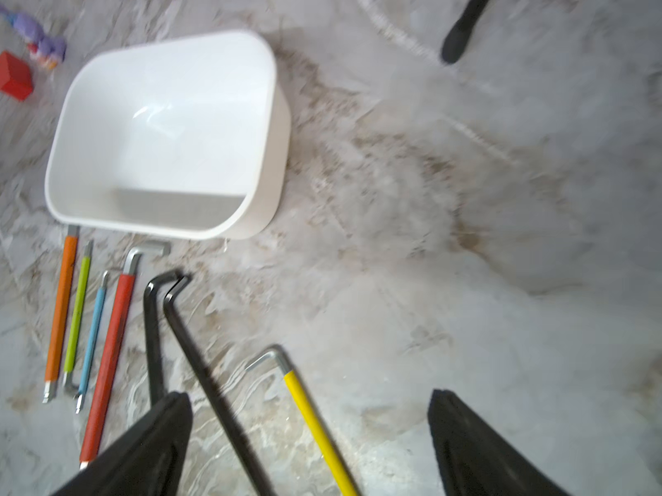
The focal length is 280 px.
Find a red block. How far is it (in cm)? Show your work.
Location: (12, 71)
Opposite edges: (3, 92), (22, 61)
Span in the image = √((22 - 3)² + (92 - 61)²) = 36 px
Physical span ≈ 5.6 cm
Depth = focal length × physical span / span in the image = 280 × 5.6 / 36 = 43.6 cm
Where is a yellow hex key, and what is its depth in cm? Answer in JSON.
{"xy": [274, 352], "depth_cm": 24.4}
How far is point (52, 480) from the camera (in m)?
0.304
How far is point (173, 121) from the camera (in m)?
0.322
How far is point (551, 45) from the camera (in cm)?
21.2
